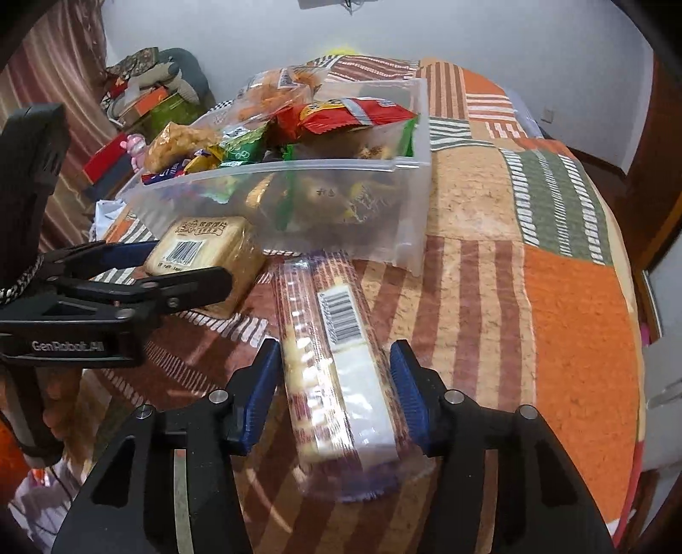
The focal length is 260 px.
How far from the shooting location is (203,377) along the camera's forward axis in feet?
0.415

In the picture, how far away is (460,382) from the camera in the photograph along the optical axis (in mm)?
106

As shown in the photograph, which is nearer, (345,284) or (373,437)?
(373,437)

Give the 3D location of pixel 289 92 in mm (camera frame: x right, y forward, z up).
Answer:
(-33, 159, 144)

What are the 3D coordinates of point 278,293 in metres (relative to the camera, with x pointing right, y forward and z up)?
(-0.028, 0.132, -0.005)

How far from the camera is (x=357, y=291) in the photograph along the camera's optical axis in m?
0.123

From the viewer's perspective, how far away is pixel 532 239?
14.2 cm

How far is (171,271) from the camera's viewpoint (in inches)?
5.48

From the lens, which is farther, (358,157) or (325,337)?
(358,157)

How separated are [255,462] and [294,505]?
1.06 inches

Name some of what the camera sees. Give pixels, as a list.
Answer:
- patchwork quilt (571, 324)

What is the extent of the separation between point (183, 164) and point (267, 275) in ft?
0.440

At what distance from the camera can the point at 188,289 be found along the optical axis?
4.24 inches

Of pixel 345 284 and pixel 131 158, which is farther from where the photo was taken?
pixel 131 158

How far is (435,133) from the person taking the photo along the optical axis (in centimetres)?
37.4

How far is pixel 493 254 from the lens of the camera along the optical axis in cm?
14.6

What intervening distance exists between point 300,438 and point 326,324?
0.049 m

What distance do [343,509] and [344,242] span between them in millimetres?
137
